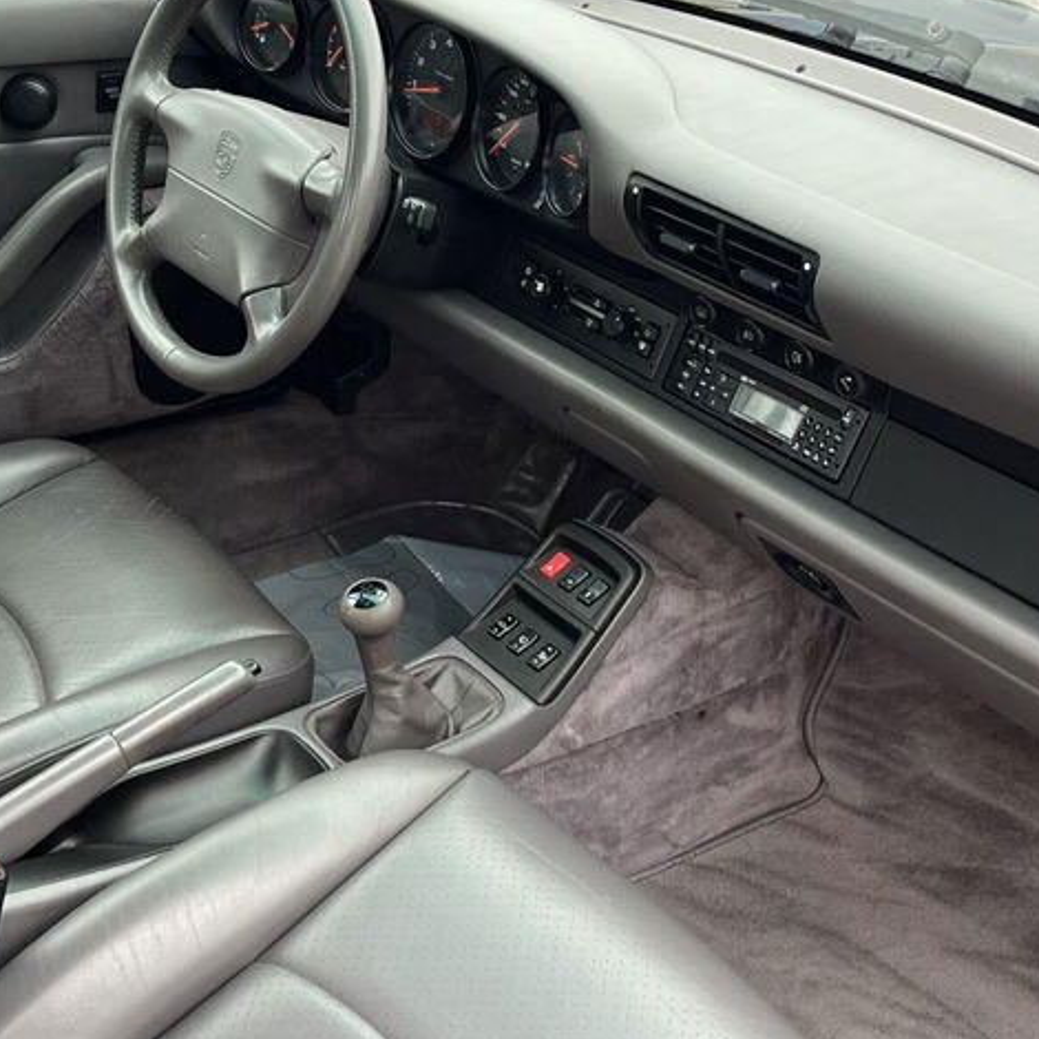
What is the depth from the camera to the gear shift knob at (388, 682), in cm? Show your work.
Edge pixels: (385, 578), (393, 751)
Real size parallel to the image plane: about 13.0 cm
Apparent size = sqrt((393 - 385)^2 + (751 - 578)^2) = 173 px
Focal length: about 1700 px
Depth = focal length * real size / apparent size = 1700 * 13.0 / 173 = 127.7 cm
